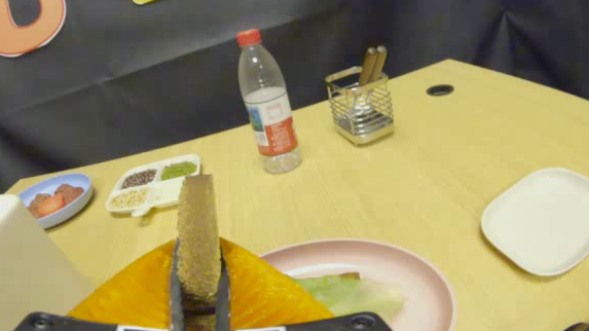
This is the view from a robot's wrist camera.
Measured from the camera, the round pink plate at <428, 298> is 9.0 in away.
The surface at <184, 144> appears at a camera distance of 27.9 in.
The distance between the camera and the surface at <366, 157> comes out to 19.1 in.
